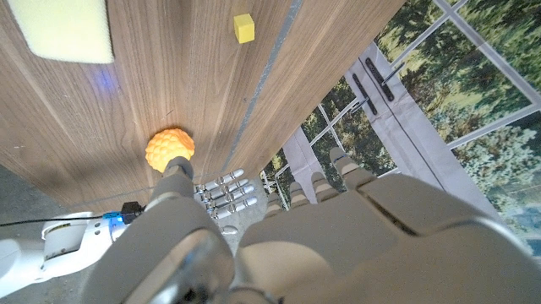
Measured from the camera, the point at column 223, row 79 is 0.38 m away.
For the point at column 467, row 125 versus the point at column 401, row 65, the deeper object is the point at column 401, row 65.
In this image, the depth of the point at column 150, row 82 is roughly 0.32 m.
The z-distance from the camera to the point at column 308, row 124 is 0.68 m.
